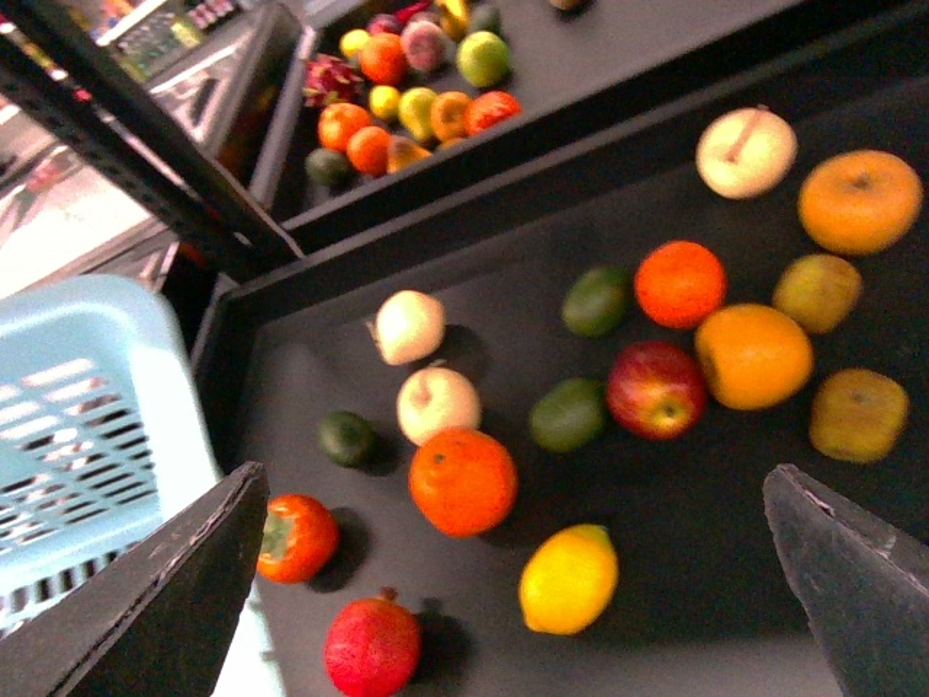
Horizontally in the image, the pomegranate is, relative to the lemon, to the left.
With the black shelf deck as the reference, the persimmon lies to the left in the picture.
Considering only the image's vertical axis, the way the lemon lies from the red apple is down.
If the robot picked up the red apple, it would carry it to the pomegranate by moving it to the left in the frame.
